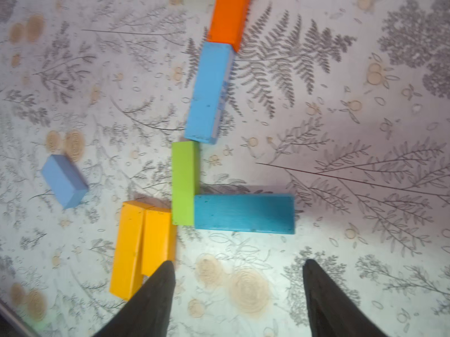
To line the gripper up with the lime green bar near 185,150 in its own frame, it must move 18 millimeters up.
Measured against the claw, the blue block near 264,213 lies right.
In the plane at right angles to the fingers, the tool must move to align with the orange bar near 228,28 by 10 millimeters left and 115 millimeters up.
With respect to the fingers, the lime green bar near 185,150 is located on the left.
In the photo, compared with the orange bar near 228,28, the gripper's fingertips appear lower.
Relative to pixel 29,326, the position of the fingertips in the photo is higher.
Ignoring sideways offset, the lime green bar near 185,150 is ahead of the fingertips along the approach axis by 106 millimeters.
